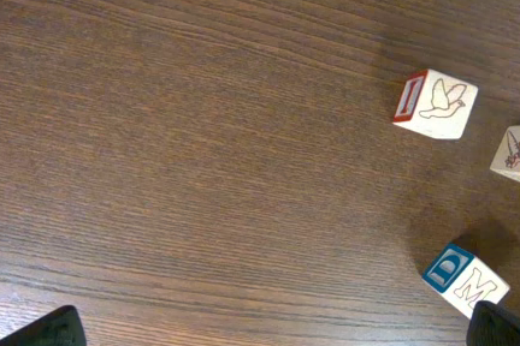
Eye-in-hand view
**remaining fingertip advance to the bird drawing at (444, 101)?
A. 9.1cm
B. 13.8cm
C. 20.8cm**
B.

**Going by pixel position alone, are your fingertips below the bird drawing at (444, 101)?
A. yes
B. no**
A.

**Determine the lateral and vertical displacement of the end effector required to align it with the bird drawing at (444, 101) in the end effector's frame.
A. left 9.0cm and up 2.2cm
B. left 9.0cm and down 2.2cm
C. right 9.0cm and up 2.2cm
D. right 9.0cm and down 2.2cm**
C.

